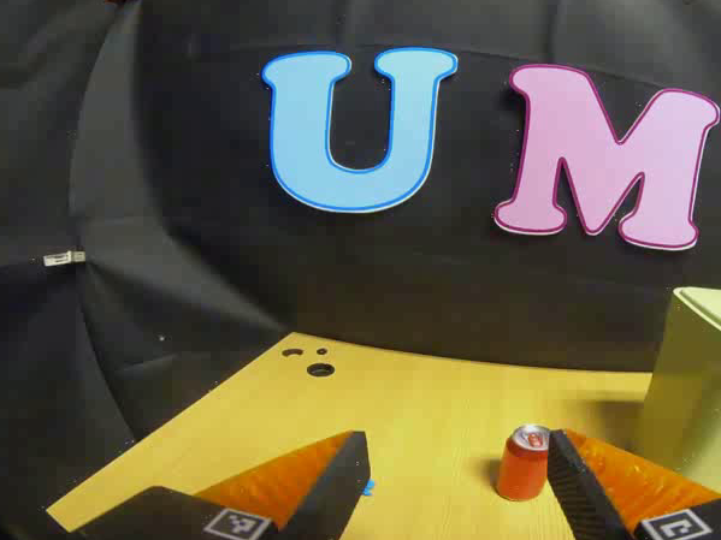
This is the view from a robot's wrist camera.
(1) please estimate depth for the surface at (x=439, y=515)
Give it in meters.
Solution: About 0.355 m from the camera.
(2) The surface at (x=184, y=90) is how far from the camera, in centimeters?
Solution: Estimated at 67.0 cm.
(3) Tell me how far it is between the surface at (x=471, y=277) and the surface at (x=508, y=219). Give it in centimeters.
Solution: Close to 13.1 cm.
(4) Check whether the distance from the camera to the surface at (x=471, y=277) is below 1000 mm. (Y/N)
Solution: Y
